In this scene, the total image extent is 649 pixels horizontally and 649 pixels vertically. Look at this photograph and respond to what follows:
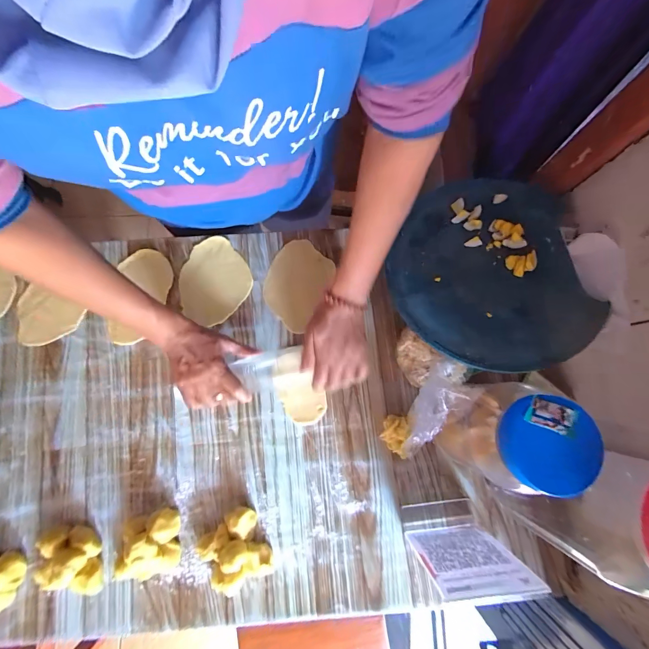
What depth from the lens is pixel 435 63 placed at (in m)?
0.238

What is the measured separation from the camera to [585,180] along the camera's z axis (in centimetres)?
49.2

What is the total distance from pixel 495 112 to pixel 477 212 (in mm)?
420

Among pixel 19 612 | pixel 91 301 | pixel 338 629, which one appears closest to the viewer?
pixel 91 301

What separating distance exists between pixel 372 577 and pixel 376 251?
1.490 ft

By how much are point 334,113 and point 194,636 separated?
1723mm

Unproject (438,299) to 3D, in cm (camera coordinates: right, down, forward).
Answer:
(16.6, -3.6, 47.0)

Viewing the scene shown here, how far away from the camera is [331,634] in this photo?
0.646 m

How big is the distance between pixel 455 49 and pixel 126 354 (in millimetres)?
561

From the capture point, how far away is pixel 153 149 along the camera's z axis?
23.7 centimetres

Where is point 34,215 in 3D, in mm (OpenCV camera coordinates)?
(-285, -107, 319)

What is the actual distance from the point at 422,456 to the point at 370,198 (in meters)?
0.381

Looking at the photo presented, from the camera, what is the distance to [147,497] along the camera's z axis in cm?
48.0

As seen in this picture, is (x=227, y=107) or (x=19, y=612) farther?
(x=19, y=612)

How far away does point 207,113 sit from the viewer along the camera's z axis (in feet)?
0.704

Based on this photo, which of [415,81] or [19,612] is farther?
[19,612]

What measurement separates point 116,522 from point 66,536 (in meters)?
0.060

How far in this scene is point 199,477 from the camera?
48.5 cm

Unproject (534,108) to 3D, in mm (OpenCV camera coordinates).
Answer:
(429, -442, 663)

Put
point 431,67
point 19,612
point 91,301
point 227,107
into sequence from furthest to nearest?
1. point 19,612
2. point 91,301
3. point 431,67
4. point 227,107

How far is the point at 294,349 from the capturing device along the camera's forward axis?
0.523m

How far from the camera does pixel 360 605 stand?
455 mm
